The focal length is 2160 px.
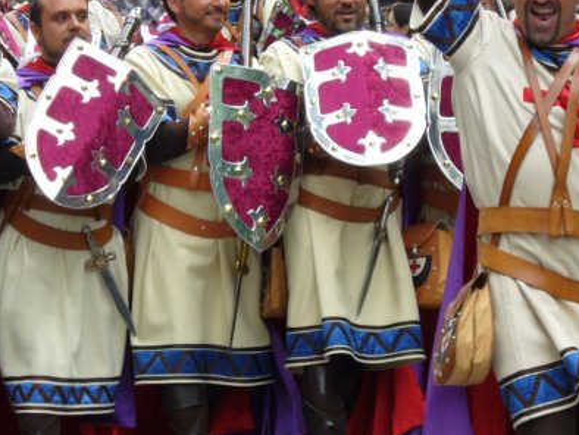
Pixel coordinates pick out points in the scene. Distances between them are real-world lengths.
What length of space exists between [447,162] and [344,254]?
51 cm

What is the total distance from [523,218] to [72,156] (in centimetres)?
206

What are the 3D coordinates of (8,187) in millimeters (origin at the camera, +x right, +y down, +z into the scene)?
(-957, -102, 7350)

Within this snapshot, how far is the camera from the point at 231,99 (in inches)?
284

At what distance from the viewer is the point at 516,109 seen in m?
5.53

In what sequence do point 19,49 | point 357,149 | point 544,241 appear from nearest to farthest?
point 544,241 → point 357,149 → point 19,49

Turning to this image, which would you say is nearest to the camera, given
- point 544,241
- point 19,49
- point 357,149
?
point 544,241

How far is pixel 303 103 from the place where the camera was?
742 centimetres

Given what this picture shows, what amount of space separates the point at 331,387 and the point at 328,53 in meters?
1.12

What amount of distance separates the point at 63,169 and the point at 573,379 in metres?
2.25

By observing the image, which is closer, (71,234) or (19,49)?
(71,234)

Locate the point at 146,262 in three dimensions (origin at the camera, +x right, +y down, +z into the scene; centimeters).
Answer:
(-49, 15, 746)

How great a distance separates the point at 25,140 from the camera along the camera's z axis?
704cm

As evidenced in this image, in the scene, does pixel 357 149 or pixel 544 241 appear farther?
pixel 357 149

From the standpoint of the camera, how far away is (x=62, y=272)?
7.31 metres

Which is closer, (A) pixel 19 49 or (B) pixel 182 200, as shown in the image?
(B) pixel 182 200

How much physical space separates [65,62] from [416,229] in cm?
144

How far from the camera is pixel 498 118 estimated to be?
218 inches

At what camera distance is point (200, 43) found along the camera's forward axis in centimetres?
763

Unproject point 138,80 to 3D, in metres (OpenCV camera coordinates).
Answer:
(-0.50, -0.46, 7.25)

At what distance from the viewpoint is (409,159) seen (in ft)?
26.3

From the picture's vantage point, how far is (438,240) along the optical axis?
7.65m

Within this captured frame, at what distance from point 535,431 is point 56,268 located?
93.6 inches
